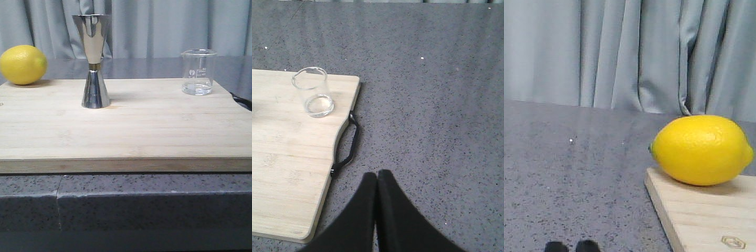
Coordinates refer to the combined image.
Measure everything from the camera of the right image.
Q: i wonder if the lemon at (701,151) is wider than 3 centimetres
A: yes
